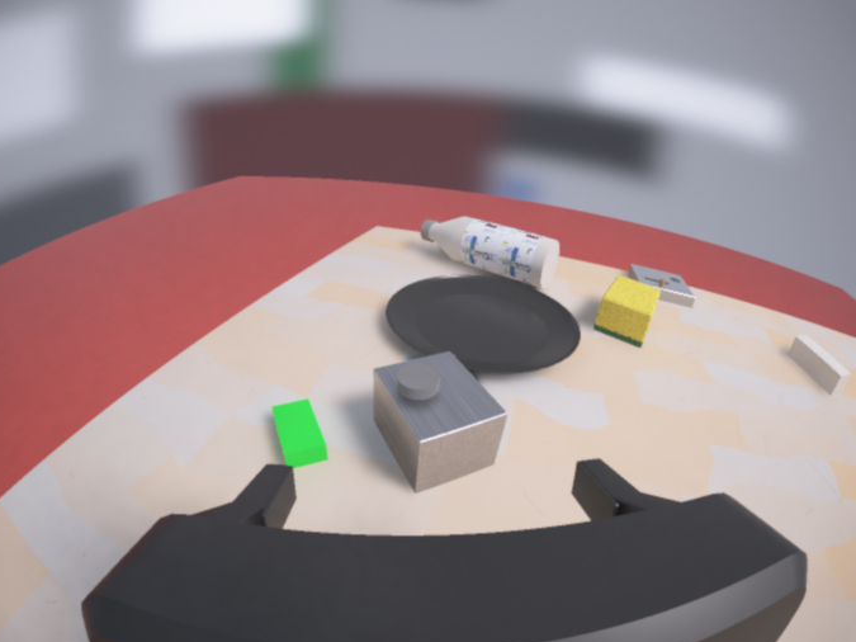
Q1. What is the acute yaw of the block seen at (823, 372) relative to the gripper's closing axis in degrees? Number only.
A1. 88

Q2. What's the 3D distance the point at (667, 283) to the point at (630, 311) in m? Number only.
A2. 0.199

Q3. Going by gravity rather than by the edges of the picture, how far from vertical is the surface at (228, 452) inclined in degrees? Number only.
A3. 90

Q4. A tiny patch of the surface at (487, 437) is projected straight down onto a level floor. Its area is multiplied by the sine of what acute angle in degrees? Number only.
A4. 0

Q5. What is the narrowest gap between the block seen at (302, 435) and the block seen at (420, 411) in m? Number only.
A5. 0.038

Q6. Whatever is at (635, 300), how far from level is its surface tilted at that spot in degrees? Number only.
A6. 0

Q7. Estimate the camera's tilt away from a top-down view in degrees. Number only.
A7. 61

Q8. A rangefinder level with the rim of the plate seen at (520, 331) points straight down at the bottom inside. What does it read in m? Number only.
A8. 0.011

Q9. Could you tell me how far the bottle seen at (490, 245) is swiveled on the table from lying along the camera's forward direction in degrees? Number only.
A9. 56

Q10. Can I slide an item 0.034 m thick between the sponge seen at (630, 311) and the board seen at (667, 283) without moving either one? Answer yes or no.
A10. yes

